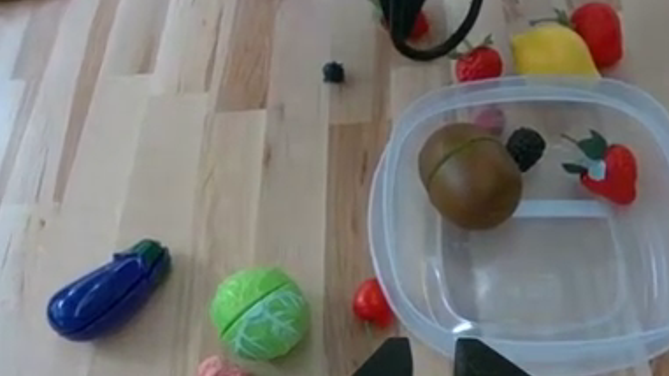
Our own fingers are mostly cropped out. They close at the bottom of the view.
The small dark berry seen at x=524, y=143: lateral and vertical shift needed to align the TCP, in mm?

right: 69 and up: 9

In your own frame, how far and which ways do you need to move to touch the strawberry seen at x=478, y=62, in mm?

right: 47, up: 55 and forward: 303

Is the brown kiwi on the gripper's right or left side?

right

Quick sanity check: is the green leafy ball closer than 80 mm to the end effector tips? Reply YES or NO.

NO

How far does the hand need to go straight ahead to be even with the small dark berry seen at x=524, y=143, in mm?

252

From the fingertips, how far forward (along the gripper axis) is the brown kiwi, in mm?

223

